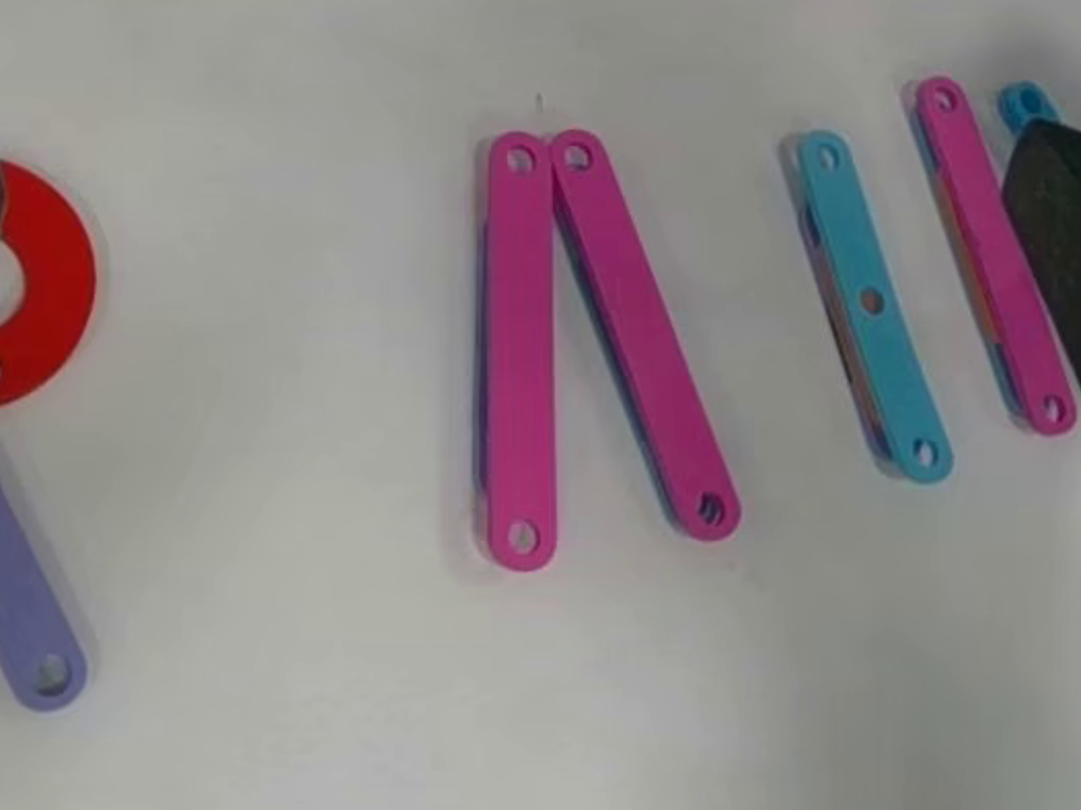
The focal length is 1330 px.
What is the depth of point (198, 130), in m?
0.383
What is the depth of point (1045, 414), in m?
0.435
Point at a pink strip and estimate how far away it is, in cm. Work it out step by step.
Pixel: (950, 118)
Edge pixels: (934, 78), (1053, 435)
Apparent size = √((1053 - 934)² + (435 - 78)²) = 376 px
True size ≈ 12.9 cm
Distance = focal length · true size / apparent size = 1330 · 12.9 / 376 = 45.6 cm
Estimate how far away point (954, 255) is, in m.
0.455
